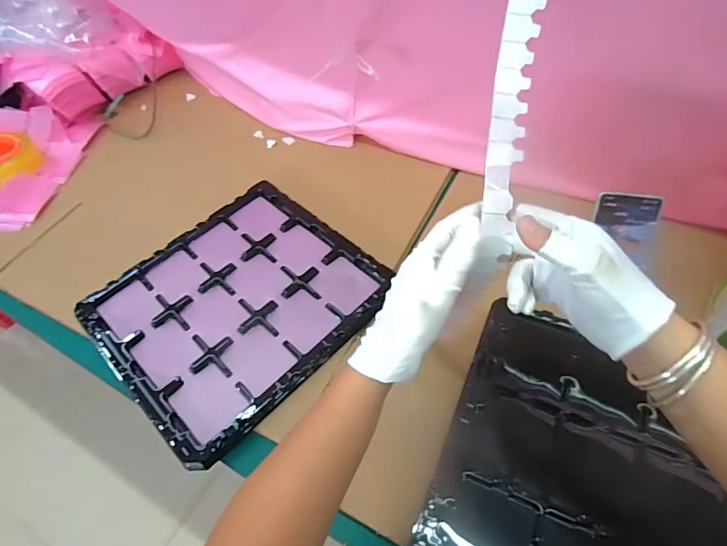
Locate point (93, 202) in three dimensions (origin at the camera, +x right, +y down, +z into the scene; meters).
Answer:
(-0.512, -0.134, 0.842)

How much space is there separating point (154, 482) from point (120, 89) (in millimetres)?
1170

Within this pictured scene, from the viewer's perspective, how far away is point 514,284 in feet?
1.19

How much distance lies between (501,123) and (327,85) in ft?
1.70

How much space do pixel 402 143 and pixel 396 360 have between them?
0.58m

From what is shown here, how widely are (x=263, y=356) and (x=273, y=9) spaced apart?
1.941 ft

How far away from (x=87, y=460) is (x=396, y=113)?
133.5cm

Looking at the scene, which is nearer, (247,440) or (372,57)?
(247,440)

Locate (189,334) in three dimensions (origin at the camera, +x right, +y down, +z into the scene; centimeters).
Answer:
(-25.6, 9.0, 65.1)

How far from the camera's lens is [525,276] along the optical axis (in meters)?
0.37

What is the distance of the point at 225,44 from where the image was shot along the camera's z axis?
87.5 centimetres

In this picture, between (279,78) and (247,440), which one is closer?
(247,440)

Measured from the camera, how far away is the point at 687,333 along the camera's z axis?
0.31 m

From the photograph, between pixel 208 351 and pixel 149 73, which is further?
pixel 149 73

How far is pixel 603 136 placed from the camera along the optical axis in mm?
699

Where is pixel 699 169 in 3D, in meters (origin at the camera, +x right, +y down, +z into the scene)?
(0.491, -0.151, 0.650)

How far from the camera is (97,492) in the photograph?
134.4 centimetres

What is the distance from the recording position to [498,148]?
372 millimetres

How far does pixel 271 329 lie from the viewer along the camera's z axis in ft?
2.12

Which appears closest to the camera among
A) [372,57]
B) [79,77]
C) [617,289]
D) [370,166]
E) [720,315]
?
[617,289]

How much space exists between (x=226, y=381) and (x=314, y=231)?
0.28 metres

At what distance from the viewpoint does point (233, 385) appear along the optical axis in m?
0.60

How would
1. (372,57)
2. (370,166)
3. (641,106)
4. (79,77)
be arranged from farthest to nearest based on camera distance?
(79,77)
(370,166)
(372,57)
(641,106)
